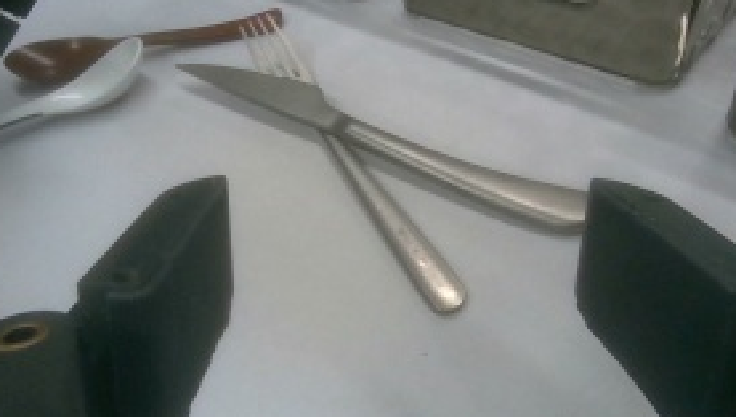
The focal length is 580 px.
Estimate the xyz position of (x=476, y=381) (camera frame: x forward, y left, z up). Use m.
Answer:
(0.180, -0.033, -0.052)

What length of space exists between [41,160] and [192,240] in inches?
10.89

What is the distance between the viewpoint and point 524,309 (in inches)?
7.53

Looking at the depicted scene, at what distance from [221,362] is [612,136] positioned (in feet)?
0.561

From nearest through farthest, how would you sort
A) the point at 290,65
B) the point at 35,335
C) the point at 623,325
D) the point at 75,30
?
the point at 35,335 → the point at 623,325 → the point at 290,65 → the point at 75,30

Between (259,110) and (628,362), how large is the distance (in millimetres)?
237

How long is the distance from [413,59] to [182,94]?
0.428ft

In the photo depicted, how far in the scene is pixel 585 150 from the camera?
0.747ft

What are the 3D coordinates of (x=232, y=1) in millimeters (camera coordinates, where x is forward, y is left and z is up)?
(375, 90, 138)

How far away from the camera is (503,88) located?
0.261m

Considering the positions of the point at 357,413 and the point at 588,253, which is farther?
the point at 357,413

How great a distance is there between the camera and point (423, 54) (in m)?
0.290

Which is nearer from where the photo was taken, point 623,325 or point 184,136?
point 623,325

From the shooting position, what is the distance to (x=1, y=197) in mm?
293

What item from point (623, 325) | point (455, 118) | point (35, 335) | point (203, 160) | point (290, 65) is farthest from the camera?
point (290, 65)

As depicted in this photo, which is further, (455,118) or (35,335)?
(455,118)

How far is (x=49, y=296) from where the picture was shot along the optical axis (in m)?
0.242

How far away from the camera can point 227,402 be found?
0.194 meters

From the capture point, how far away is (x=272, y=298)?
21.6 cm

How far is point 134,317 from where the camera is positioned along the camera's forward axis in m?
0.065

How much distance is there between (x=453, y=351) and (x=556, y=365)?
0.031 metres

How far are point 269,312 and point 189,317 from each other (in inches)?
5.40

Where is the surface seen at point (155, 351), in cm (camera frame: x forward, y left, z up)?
(6.8, 2.5, -1.7)
